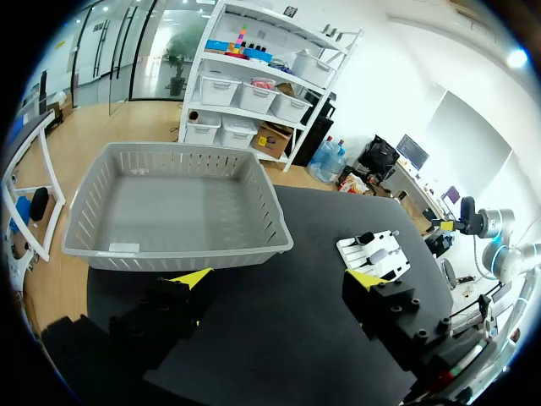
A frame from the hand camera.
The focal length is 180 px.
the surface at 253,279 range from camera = 0.27m
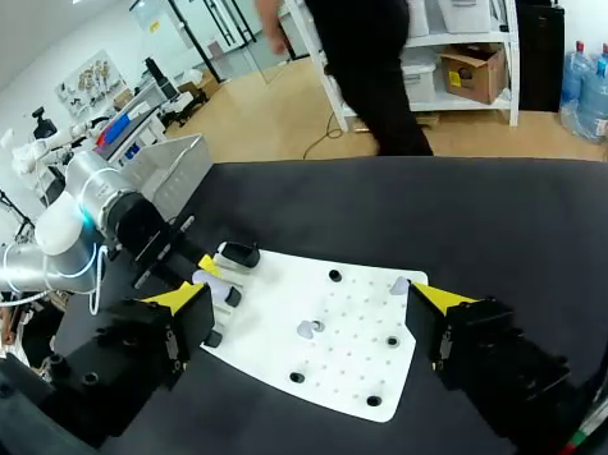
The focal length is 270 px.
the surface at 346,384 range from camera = 0.23m
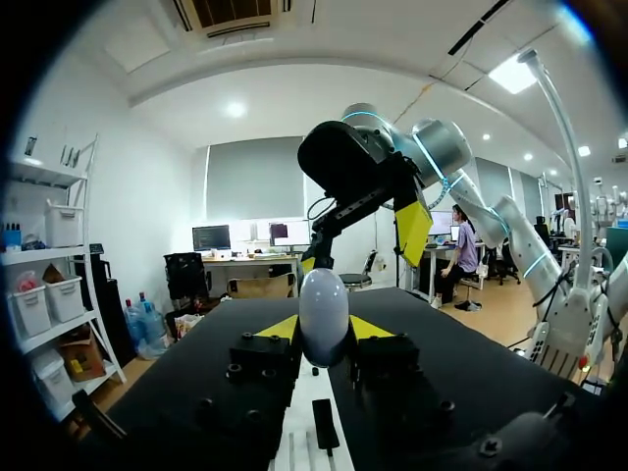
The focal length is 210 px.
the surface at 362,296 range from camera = 0.70m
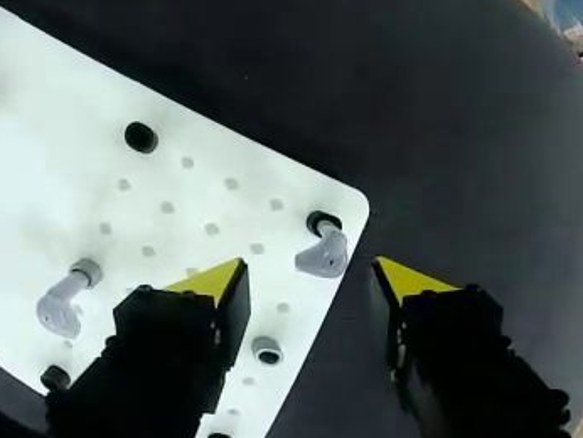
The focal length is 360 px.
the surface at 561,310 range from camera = 0.21m
